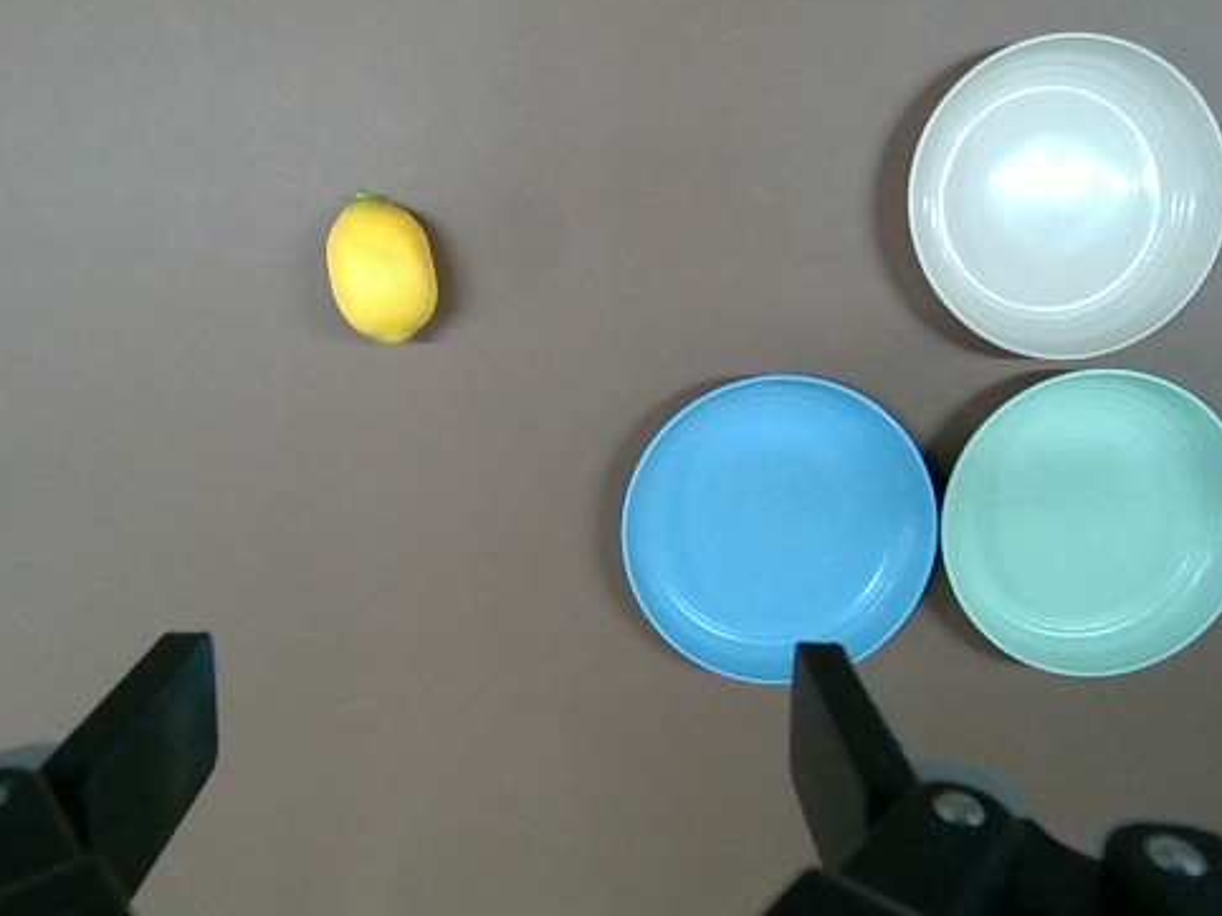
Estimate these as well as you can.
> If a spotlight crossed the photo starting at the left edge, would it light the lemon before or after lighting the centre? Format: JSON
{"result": "before"}
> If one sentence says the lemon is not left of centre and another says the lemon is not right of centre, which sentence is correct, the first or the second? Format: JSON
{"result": "the second"}
